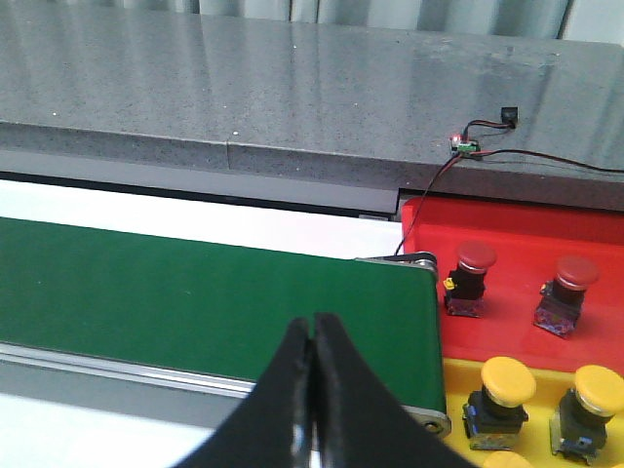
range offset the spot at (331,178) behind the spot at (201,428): 21.0 centimetres
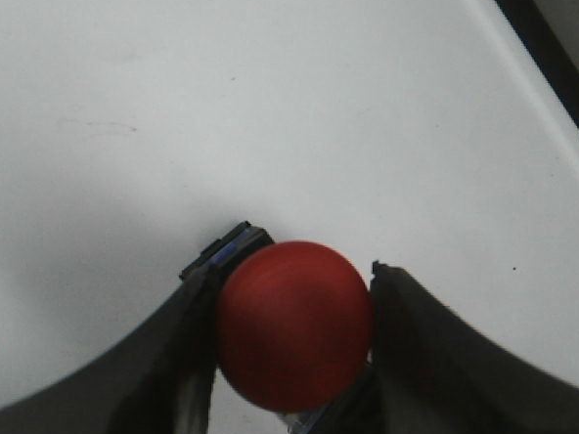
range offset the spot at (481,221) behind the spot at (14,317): 6.2 centimetres
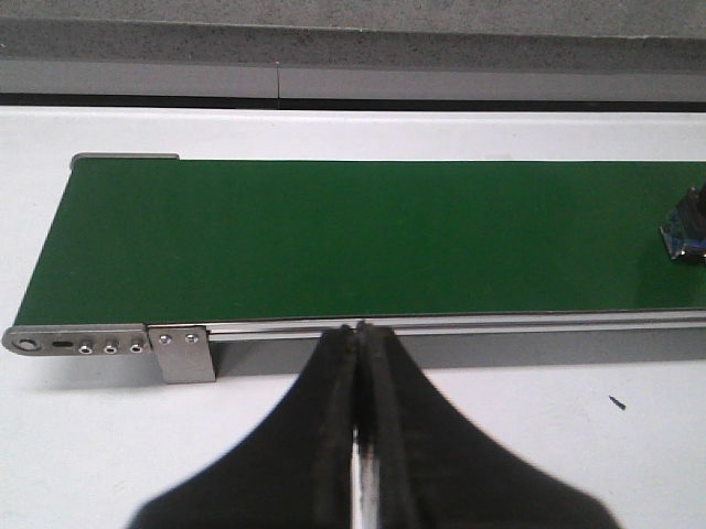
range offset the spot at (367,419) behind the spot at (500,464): 2.9 centimetres
